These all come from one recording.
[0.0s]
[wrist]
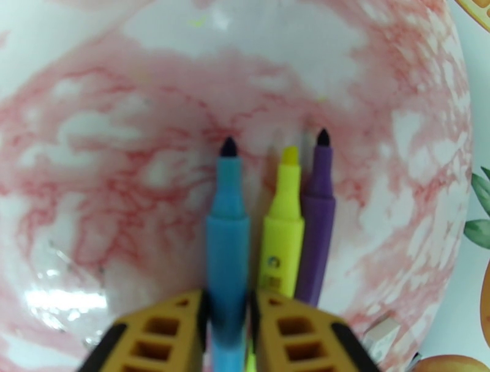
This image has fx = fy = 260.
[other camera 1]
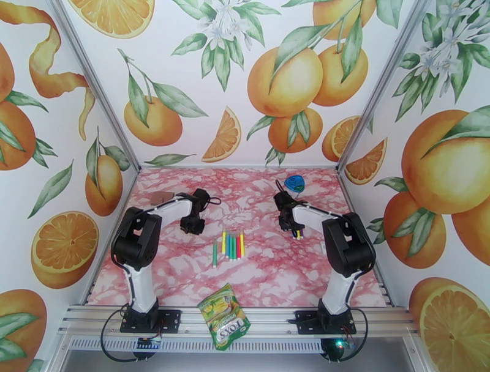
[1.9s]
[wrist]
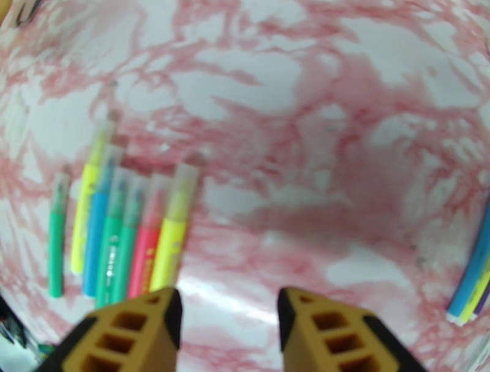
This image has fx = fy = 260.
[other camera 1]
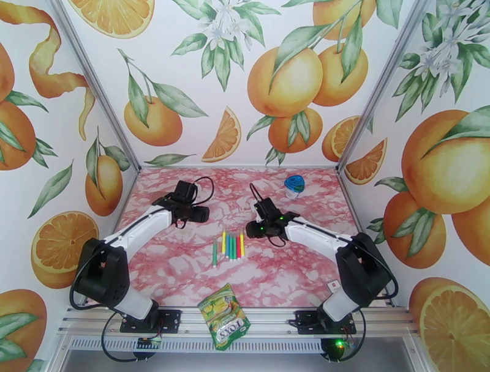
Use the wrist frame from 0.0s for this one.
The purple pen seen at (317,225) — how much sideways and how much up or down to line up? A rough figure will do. Correction is 1 inch right and 1 inch up.
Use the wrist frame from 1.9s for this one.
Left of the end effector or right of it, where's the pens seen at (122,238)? Left for the pens seen at (122,238).
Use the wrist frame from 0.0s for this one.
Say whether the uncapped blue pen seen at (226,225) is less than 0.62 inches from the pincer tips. Nope.
